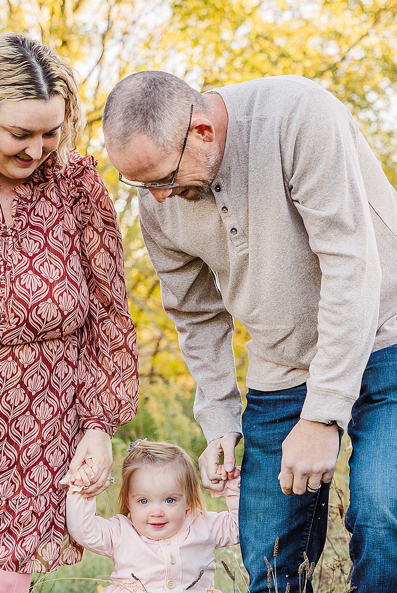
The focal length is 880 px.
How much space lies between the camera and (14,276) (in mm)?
2368

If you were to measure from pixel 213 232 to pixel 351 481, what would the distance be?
2.51ft

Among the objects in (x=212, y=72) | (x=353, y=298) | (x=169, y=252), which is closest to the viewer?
(x=353, y=298)

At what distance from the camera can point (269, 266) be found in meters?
2.35

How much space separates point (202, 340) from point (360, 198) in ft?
2.59

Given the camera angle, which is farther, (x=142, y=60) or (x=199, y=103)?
(x=142, y=60)

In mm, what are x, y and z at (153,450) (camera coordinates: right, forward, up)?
(-142, 2778, -492)

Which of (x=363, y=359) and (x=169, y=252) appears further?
(x=169, y=252)

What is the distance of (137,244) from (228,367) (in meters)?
3.95

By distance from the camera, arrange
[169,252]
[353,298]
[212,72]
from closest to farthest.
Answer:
[353,298], [169,252], [212,72]

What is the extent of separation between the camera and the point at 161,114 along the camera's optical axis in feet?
7.17

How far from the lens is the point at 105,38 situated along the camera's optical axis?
6.87 meters

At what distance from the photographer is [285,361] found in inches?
96.7

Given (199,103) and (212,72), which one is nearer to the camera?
(199,103)

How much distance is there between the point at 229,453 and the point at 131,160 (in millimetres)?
983

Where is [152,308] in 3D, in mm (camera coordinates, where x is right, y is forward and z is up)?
(-357, 6868, -98)

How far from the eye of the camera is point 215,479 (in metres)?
2.69

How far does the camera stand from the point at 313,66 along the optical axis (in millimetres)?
6872

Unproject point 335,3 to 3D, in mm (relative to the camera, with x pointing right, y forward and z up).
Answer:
(1049, 6950, 2252)

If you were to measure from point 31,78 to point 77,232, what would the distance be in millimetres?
448

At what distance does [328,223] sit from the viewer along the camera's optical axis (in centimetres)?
219

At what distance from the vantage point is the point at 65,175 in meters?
2.57

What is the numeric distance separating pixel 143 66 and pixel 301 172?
477cm
